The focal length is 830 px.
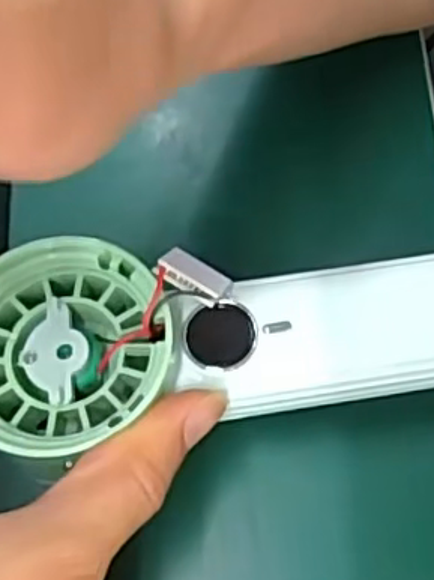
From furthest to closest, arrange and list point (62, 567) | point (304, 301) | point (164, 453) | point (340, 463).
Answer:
point (340, 463) → point (304, 301) → point (164, 453) → point (62, 567)

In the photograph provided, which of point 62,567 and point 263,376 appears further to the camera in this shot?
point 263,376

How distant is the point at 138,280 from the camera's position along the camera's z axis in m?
0.243

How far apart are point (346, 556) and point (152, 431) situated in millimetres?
85

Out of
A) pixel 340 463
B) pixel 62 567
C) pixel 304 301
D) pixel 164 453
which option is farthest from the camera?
pixel 340 463

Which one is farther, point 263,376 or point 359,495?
point 359,495

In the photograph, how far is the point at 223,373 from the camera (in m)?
0.244

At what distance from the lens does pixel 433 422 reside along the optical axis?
27.9 cm

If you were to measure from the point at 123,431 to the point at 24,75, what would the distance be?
0.383 feet

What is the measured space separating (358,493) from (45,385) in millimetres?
107

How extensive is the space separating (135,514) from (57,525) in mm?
21

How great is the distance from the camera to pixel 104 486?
21.2 cm

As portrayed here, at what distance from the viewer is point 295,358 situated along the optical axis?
24.5 cm

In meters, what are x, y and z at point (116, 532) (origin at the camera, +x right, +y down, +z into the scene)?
(-0.024, 0.058, 0.209)

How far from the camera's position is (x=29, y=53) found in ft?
0.416

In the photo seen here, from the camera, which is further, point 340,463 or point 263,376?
point 340,463

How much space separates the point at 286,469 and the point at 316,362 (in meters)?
0.050

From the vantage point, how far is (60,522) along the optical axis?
202 mm

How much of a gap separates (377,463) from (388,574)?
0.034 metres

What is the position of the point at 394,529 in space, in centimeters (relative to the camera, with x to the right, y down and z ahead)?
(5.6, 7.6, 26.9)

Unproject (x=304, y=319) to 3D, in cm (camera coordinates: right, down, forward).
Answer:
(2.6, 0.9, 24.9)

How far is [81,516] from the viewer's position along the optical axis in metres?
0.205

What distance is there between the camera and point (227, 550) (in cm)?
26.7
